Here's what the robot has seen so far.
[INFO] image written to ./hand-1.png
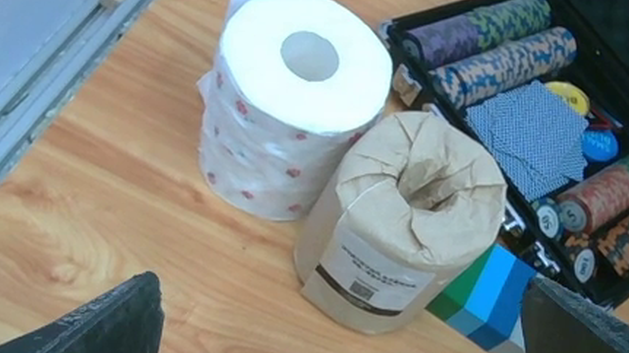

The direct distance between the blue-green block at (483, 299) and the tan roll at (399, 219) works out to 0.129 meters.
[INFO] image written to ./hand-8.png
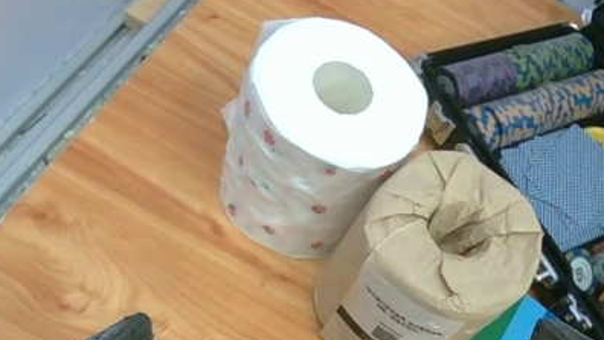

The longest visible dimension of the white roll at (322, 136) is 0.152 meters.
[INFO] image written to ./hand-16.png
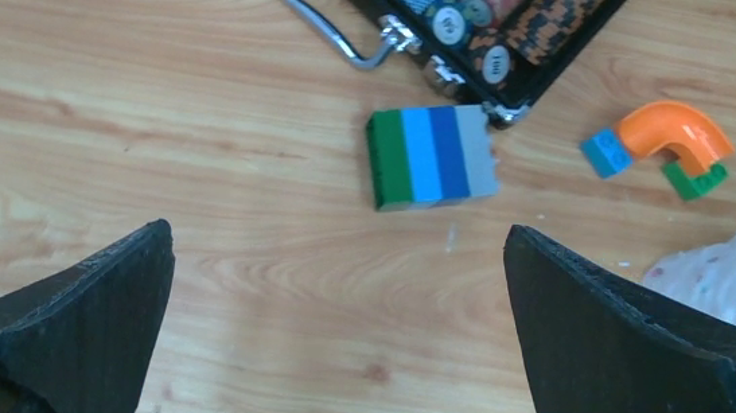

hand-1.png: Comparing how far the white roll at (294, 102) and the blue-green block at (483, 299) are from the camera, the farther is the blue-green block.
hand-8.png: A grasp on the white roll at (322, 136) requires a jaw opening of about 0.103 meters.
